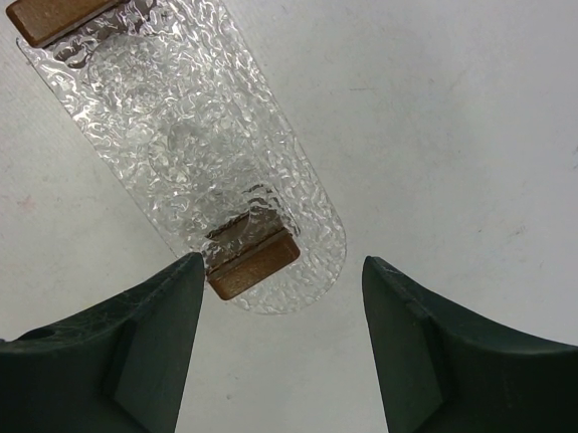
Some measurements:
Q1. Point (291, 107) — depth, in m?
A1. 0.301 m

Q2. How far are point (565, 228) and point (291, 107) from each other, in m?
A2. 0.311 m

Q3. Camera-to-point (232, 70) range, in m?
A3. 0.283 m

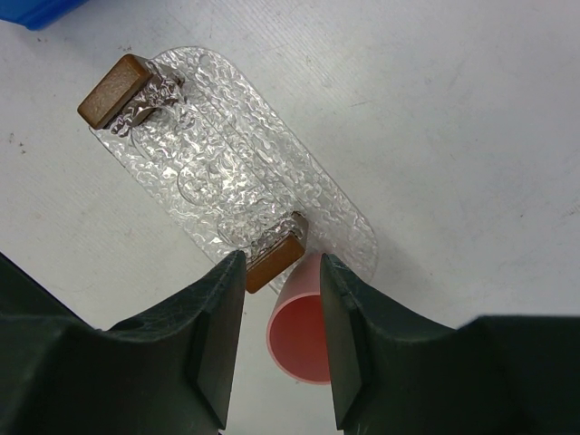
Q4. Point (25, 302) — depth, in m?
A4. 0.402 m

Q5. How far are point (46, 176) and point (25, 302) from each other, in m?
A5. 0.154 m

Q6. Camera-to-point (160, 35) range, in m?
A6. 0.313 m

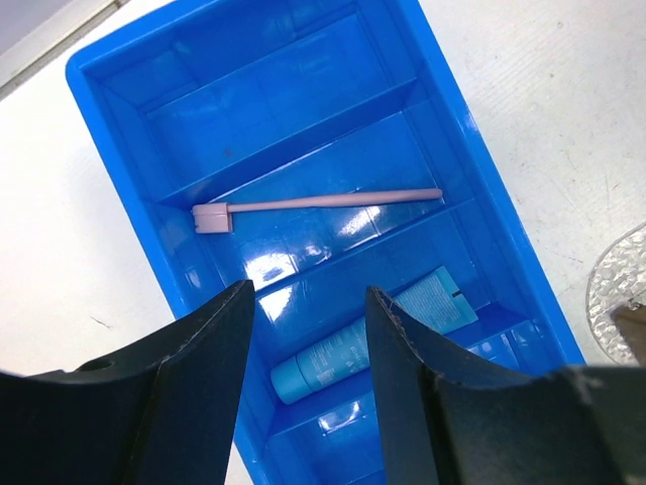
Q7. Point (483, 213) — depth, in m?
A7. 0.234 m

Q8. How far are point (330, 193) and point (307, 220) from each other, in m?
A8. 0.027 m

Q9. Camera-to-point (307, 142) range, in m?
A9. 0.275 m

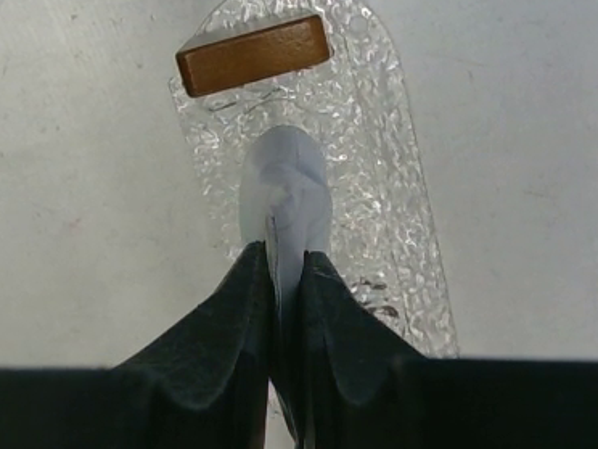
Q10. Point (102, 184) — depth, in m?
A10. 0.343 m

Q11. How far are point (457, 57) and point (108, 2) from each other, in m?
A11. 0.182 m

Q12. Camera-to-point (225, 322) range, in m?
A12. 0.097 m

